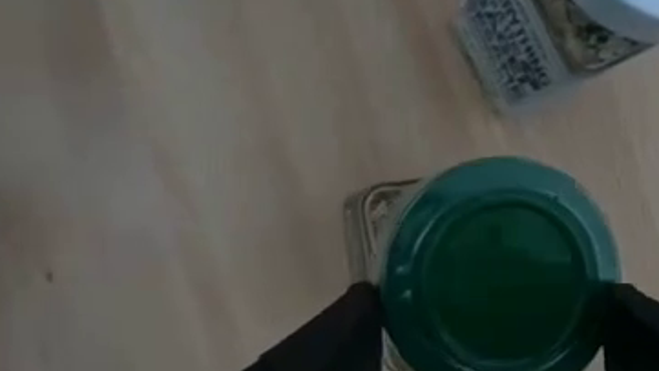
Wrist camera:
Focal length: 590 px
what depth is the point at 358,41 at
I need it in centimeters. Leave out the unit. 20.9
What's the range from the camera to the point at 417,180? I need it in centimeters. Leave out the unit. 20.7
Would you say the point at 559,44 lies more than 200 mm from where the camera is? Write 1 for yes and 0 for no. 0
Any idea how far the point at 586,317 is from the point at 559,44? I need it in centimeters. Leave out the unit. 6.7
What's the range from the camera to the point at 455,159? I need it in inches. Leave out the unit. 8.1
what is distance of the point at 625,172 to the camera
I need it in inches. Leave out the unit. 8.0
